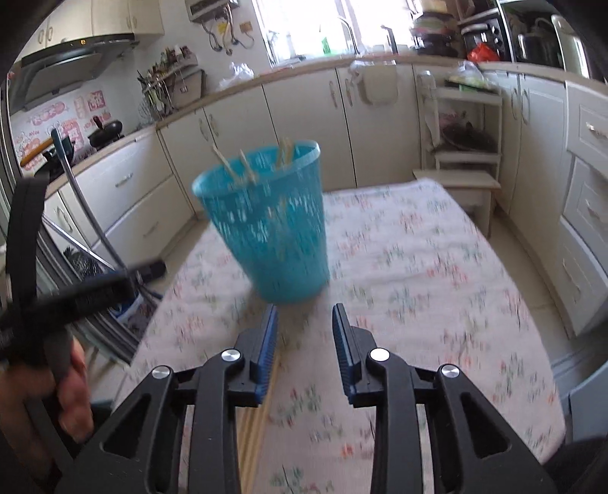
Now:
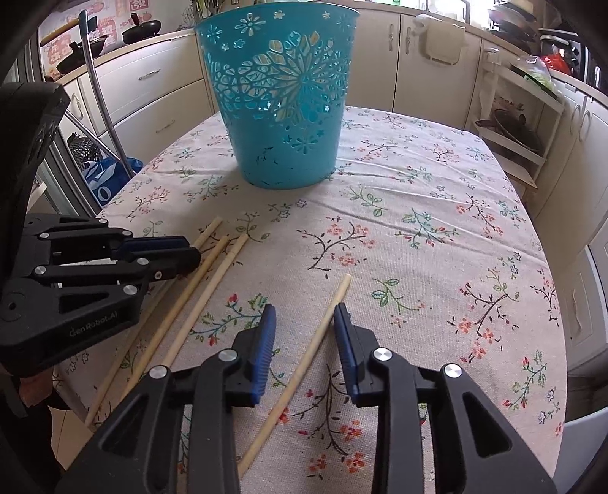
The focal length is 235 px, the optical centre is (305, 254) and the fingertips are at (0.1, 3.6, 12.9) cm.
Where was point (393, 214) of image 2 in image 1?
[381, 300]
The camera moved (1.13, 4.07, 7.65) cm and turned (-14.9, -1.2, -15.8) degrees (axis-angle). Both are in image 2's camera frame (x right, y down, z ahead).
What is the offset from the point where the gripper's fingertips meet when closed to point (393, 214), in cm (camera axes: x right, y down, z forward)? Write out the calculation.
Same point in image 1: (381, 300)
Lens distortion: too large to triangulate
Depth by eye ≈ 18.1 cm
Right of the camera ≈ 7.2 cm
Down from the camera ≈ -3.3 cm
Offset = (right, down, depth) - fingertips = (7.2, -3.3, 18.1) - (0.1, 3.6, 12.9) = (7.1, -6.9, 5.2) cm
Between the fingers? no
